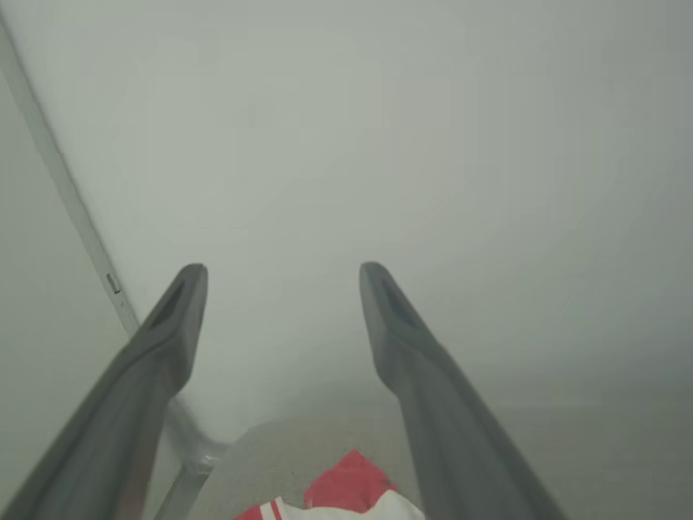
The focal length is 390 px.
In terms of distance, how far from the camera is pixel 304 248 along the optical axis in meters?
0.523

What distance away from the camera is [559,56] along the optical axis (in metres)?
0.397

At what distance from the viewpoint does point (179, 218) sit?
0.531m

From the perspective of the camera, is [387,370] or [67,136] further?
[67,136]

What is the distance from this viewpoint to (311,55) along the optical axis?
0.422m

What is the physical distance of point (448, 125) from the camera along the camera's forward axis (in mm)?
436

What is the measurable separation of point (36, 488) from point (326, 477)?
290 mm

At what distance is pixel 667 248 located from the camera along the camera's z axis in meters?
0.459

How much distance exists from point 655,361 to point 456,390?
0.586m

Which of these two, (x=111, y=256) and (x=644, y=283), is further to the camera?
(x=111, y=256)

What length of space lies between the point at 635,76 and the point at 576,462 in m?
0.361

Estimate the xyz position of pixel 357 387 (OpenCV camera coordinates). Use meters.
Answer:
(0.016, 0.196, 0.610)

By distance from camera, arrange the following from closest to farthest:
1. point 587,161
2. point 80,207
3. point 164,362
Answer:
point 164,362 → point 587,161 → point 80,207

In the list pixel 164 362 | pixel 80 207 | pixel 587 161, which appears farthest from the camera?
pixel 80 207

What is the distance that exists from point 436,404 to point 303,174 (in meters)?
0.438

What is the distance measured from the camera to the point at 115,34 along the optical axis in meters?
0.432

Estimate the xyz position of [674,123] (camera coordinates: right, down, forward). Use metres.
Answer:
(0.327, -0.137, 0.408)

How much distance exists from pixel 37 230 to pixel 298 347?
0.406 metres

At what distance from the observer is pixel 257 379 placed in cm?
64.0

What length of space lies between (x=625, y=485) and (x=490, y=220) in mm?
276

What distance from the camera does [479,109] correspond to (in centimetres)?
42.6

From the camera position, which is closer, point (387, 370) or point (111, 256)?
point (387, 370)

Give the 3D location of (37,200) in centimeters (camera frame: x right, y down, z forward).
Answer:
(-42.3, -8.2, 47.3)
